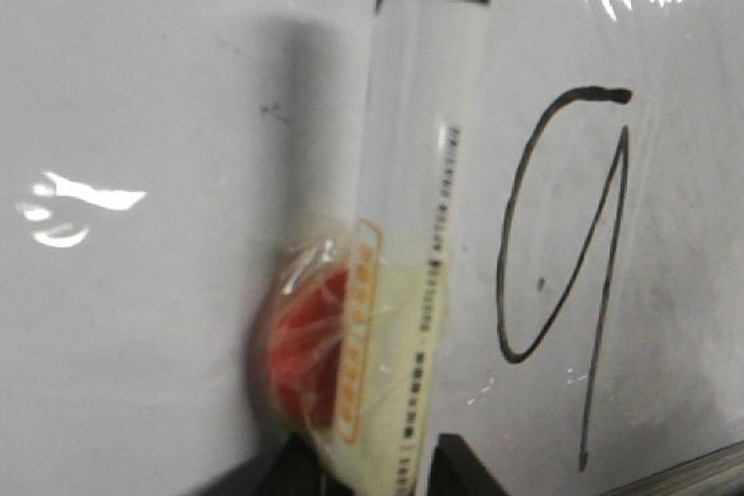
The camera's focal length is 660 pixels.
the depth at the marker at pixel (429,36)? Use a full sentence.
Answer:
In this image, the depth of the marker at pixel (429,36) is roughly 86 mm.
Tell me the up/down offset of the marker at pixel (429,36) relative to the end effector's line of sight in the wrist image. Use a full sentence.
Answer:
Seen from the wrist camera, the marker at pixel (429,36) sits off the gripper axis vertically, at 72 mm up.
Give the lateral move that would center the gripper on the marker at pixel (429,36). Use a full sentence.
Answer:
Measured left/right from the fingertips, the marker at pixel (429,36) sits 7 mm to the right.
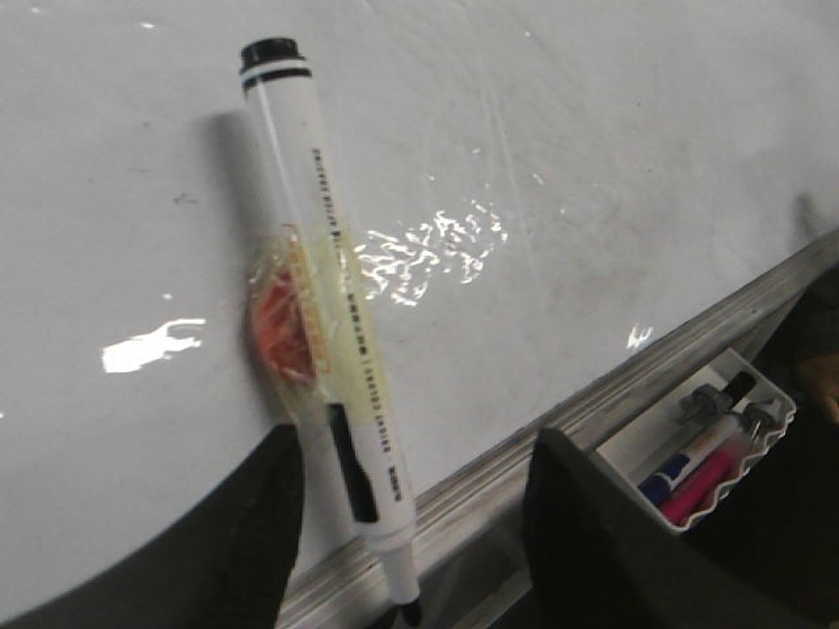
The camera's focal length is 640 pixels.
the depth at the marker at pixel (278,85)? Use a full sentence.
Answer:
In this image, the depth of the marker at pixel (278,85) is roughly 143 mm.
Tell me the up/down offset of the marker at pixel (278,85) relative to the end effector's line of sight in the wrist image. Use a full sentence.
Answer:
Seen from the wrist camera, the marker at pixel (278,85) sits off the gripper axis vertically, at 63 mm up.
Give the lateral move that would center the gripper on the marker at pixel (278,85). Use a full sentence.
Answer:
Measured left/right from the fingertips, the marker at pixel (278,85) sits 30 mm to the left.
